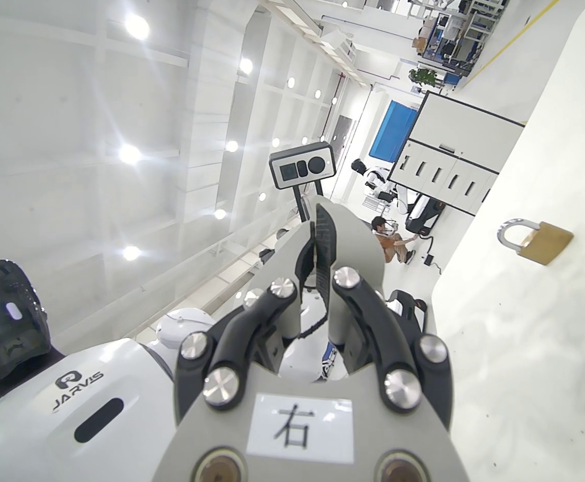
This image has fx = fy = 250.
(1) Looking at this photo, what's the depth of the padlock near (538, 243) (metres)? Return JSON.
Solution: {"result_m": 0.25}
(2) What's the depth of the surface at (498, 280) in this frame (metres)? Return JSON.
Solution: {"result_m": 0.35}
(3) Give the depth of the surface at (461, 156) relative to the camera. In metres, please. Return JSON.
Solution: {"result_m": 1.71}
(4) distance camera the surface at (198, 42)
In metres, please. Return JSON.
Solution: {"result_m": 3.22}
